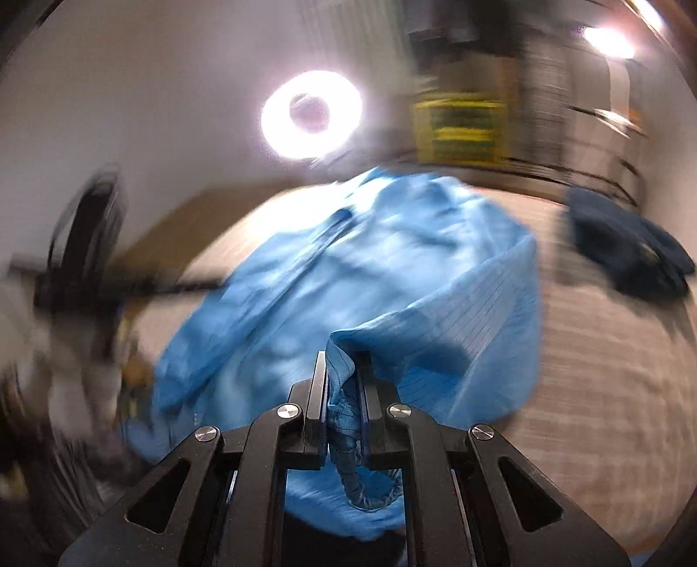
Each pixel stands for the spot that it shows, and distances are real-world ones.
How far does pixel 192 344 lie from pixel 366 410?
0.33m

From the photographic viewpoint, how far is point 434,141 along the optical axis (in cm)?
88.5

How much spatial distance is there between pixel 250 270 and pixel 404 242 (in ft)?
0.84

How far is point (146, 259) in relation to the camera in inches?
56.81

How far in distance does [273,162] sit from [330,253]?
1.76 m

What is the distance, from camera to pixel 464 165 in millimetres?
886

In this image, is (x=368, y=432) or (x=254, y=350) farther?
(x=254, y=350)

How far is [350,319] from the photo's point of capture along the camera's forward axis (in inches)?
12.27

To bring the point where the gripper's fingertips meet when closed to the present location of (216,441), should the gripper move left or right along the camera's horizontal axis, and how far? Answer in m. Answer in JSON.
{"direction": "left", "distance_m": 0.036}

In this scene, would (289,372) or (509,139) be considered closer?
(289,372)

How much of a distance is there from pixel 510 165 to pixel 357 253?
89.7 cm

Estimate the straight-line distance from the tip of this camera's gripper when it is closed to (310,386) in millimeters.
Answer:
38

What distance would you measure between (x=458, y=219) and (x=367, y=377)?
0.39 metres

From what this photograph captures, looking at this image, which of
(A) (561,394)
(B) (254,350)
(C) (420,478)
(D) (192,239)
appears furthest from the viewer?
(D) (192,239)

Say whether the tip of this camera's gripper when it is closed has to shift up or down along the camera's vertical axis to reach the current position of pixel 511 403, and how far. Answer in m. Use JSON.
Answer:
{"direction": "down", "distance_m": 0.066}

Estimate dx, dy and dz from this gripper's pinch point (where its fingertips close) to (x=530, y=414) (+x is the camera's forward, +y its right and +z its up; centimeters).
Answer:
(5.1, 17.0, -7.7)

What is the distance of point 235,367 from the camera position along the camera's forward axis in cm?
28.9

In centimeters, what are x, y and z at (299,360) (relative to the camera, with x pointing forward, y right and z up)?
(28.0, -4.8, -7.7)

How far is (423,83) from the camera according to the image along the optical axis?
0.83m

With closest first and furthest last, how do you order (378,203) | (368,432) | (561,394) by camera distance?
(368,432), (561,394), (378,203)

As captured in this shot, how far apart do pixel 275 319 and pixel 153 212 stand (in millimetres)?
2296

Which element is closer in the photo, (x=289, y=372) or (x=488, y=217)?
(x=289, y=372)

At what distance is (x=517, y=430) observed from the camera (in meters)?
0.17

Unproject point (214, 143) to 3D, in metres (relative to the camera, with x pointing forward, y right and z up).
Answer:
(1.886, -1.117, 1.278)

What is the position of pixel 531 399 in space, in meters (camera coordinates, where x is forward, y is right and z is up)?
(0.190, 0.177, -0.103)

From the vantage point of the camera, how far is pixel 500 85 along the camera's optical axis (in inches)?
28.45

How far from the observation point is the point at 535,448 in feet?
0.51
